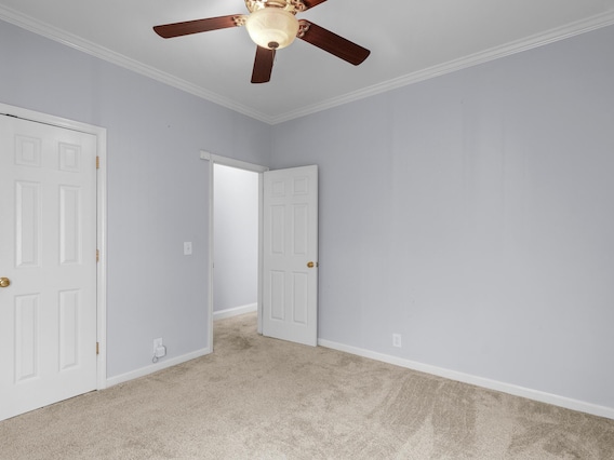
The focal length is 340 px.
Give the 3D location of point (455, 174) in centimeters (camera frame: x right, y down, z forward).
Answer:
(129, -48, 299)

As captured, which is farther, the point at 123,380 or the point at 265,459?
the point at 123,380

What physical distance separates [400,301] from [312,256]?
1063 millimetres

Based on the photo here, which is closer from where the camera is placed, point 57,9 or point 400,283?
point 57,9

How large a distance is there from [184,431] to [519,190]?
2.95 metres

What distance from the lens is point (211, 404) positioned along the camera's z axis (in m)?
2.52

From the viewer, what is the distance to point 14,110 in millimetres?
2301

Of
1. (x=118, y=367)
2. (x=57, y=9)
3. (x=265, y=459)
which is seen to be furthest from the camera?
(x=118, y=367)

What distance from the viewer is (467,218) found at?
2928 mm

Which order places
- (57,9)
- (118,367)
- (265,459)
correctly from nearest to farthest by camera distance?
(265,459) → (57,9) → (118,367)

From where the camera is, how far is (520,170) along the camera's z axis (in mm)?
2686

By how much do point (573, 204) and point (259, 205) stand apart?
122 inches

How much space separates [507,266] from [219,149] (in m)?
2.95

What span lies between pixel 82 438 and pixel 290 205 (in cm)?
275

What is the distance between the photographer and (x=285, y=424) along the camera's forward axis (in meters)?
2.26

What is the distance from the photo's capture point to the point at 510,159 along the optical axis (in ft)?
8.94

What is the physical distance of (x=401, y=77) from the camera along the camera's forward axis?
3.22 metres

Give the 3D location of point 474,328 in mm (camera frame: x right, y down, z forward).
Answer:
(1397, 827, 2893)

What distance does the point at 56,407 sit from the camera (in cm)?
245

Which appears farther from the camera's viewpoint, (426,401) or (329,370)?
(329,370)

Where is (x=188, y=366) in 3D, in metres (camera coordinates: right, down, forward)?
(-1.12, 1.29, 3.23)

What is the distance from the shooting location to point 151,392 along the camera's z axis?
8.87 ft

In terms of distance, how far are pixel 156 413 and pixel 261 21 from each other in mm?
2554
